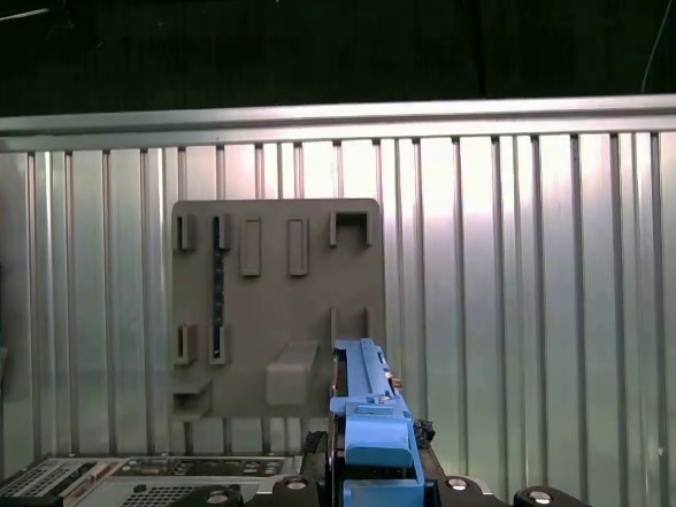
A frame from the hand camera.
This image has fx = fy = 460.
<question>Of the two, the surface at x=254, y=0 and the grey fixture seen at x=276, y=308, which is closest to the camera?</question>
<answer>The grey fixture seen at x=276, y=308.</answer>
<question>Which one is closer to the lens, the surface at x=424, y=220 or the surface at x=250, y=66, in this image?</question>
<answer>The surface at x=424, y=220.</answer>
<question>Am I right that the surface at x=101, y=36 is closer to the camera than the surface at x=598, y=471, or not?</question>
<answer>Nope.</answer>
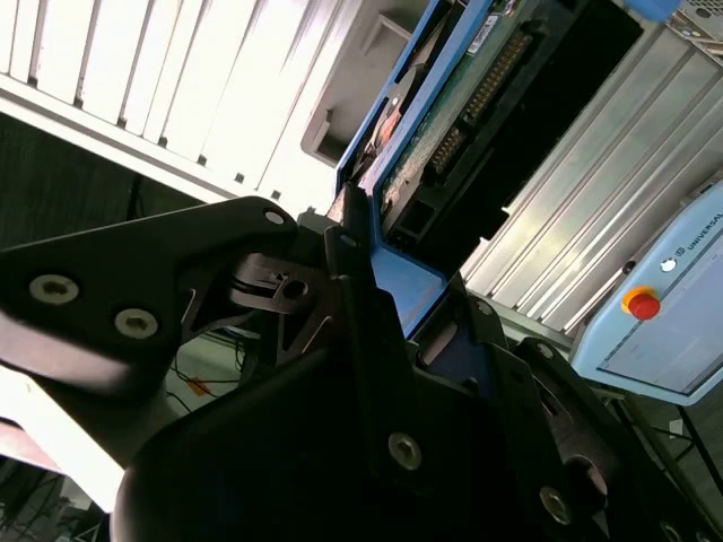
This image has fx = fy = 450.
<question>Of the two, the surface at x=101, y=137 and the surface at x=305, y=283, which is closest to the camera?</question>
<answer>The surface at x=305, y=283.</answer>
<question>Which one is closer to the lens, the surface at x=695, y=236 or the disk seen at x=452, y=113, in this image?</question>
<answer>The disk seen at x=452, y=113.</answer>
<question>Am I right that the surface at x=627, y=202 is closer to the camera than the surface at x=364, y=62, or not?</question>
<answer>Nope.</answer>
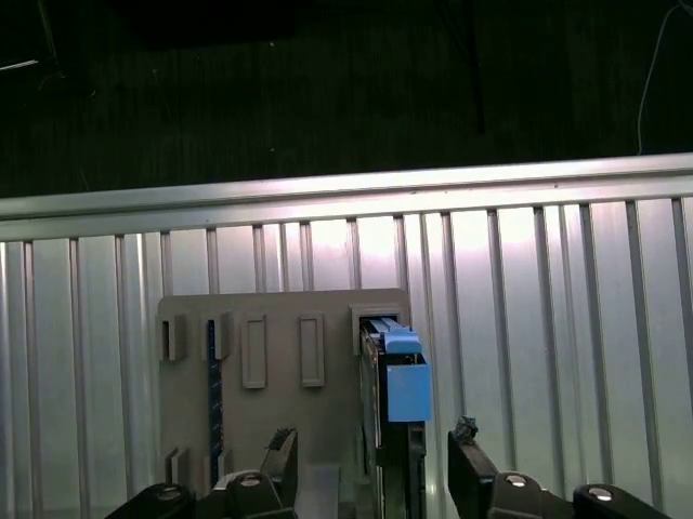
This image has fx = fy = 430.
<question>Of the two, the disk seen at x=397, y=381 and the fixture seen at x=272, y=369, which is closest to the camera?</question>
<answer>The disk.</answer>
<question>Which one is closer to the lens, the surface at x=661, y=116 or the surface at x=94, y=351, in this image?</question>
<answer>The surface at x=94, y=351.</answer>
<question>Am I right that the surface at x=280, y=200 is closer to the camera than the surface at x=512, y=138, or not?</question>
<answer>Yep.</answer>
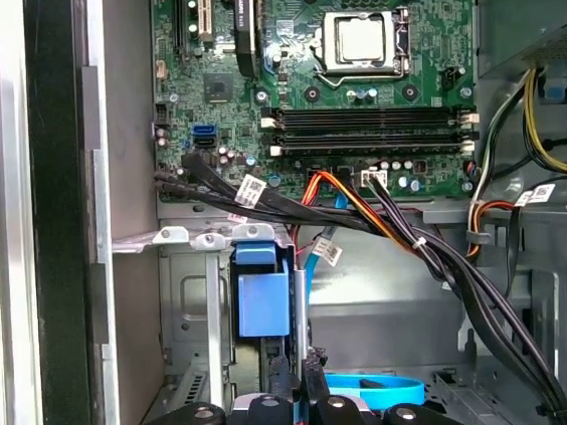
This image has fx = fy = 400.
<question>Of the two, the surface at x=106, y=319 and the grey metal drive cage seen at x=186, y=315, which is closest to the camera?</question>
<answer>The surface at x=106, y=319.</answer>
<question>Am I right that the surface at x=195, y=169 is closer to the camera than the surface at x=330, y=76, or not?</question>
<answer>Yep.</answer>
